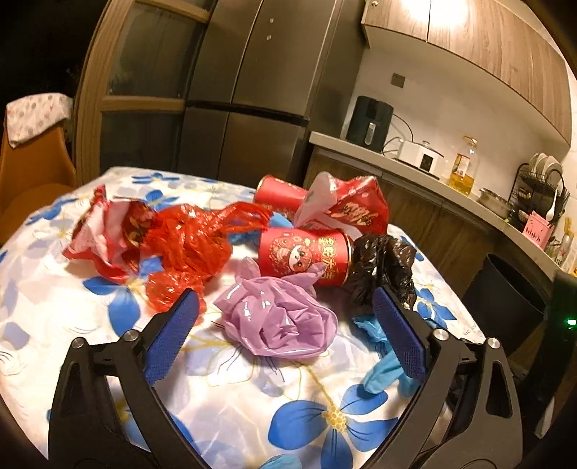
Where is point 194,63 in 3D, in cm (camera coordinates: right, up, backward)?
(-51.7, 93.9, -89.8)

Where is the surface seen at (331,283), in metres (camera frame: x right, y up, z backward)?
(0.043, -0.050, -0.201)

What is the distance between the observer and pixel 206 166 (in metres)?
1.023

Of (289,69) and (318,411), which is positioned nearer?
(318,411)

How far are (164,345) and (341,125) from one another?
1439 millimetres

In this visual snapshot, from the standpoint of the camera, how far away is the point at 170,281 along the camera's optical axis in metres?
0.136

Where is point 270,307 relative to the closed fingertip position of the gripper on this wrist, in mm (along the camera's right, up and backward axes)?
(-11, -18, -13)

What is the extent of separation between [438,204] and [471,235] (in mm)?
222

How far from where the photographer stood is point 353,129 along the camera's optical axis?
3.489 ft

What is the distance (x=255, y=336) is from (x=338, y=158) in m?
0.862

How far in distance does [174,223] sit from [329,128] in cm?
110.0

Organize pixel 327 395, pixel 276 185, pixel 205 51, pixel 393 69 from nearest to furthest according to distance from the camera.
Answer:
1. pixel 327 395
2. pixel 276 185
3. pixel 205 51
4. pixel 393 69

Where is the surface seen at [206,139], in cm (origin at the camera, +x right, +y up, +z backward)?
(-39.0, 44.5, -97.0)

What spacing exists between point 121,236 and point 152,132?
1121mm

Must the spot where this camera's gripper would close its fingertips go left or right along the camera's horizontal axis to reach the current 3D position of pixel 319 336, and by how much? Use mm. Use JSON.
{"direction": "right", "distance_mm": 24}

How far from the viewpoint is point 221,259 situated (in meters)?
0.173

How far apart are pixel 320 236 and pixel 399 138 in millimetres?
1185

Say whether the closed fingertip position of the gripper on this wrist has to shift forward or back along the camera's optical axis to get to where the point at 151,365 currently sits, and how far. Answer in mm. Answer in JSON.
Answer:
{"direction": "back", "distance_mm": 73}

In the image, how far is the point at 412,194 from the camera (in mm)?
784

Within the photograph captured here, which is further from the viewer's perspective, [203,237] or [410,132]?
[410,132]

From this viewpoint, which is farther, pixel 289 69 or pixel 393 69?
pixel 393 69

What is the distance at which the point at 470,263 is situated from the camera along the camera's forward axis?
732 mm

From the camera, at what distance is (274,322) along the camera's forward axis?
140 millimetres

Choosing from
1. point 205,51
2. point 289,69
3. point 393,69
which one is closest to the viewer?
point 289,69

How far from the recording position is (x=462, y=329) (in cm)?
21.2

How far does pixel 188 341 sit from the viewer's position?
133 millimetres

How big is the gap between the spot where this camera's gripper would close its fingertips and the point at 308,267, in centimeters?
6.6
